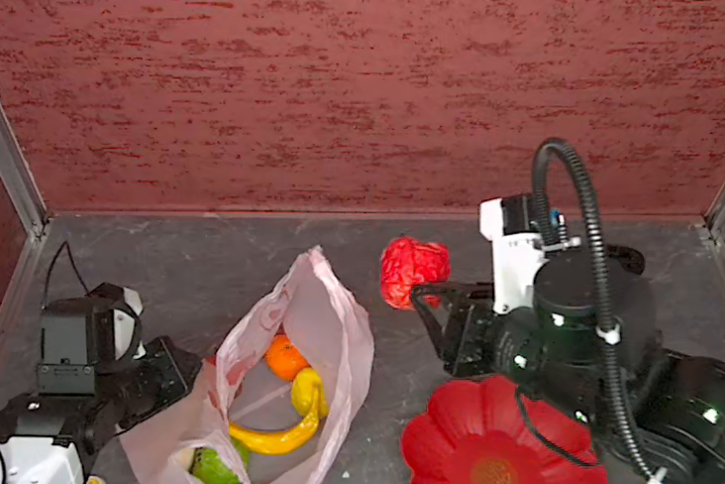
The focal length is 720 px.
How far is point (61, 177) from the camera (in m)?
1.21
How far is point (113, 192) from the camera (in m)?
1.24
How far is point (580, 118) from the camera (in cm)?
111.3
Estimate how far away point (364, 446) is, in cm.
96.7
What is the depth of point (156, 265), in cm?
117.6
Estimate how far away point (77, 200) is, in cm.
125.3
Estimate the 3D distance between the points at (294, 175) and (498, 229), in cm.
68.8
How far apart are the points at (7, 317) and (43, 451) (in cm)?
68.8
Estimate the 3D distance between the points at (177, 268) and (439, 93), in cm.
50.1
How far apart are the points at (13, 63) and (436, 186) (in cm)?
68.0
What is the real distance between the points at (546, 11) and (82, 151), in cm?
74.2
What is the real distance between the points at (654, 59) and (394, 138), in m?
0.39
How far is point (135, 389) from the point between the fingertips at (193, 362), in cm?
14.2
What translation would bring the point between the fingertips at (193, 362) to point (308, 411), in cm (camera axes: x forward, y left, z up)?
9.1, -13.0, -7.3
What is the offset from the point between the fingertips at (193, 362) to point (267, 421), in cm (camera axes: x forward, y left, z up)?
13.1, -7.3, -9.3
